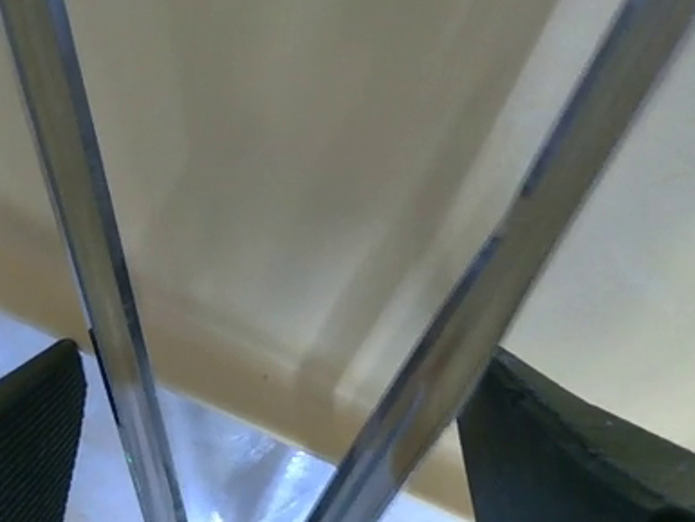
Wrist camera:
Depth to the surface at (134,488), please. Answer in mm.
~189mm.

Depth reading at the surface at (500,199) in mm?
~144mm.

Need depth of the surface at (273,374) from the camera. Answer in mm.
~163mm.

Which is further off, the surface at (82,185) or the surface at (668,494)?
The surface at (82,185).

